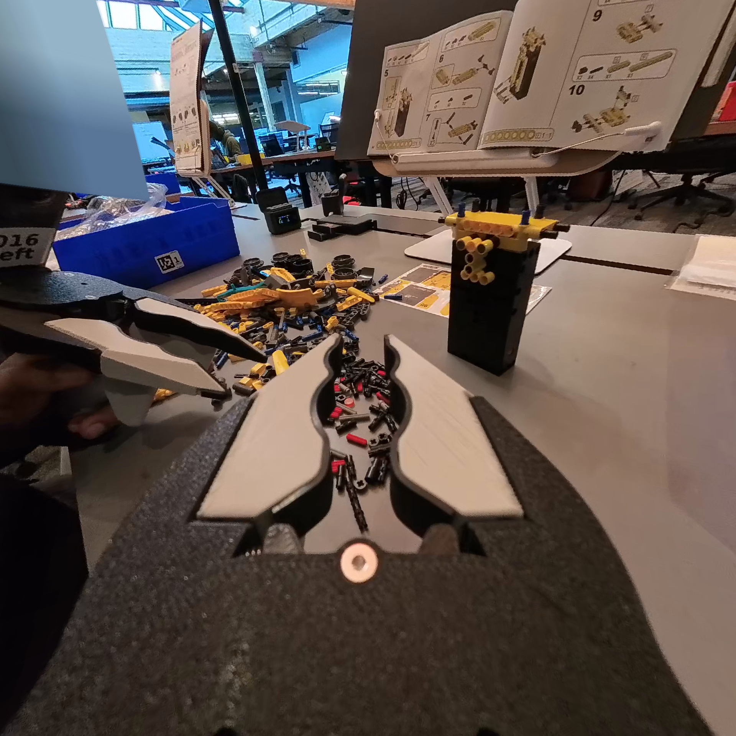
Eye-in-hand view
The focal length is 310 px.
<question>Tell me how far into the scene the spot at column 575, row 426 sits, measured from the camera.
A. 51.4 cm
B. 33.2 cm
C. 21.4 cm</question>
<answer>C</answer>
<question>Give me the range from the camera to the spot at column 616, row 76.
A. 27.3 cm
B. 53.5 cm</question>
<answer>A</answer>
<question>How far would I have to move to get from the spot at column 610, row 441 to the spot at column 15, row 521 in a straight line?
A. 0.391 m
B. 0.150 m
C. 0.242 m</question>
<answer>A</answer>
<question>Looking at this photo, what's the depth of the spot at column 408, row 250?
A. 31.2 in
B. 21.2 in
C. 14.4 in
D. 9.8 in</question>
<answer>B</answer>
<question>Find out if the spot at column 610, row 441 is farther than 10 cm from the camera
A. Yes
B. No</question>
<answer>A</answer>
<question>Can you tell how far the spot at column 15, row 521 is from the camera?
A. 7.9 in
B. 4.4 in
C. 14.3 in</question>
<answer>A</answer>
